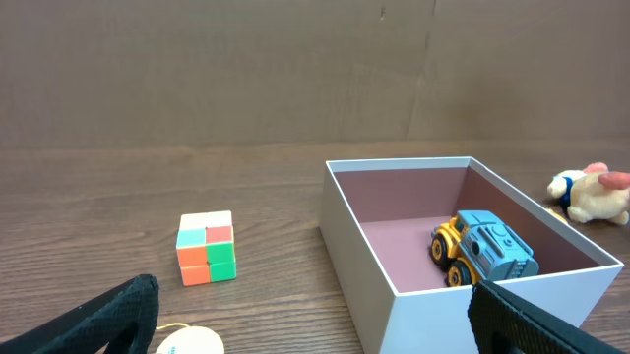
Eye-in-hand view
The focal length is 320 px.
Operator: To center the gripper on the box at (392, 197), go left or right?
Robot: Right
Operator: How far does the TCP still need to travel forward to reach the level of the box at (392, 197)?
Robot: Around 28.1 cm
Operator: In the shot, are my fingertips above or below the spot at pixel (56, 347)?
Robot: Above
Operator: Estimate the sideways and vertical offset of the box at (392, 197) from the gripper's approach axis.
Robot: 9.5 cm right; 12.7 cm down
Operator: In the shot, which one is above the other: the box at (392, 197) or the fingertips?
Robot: The box at (392, 197)
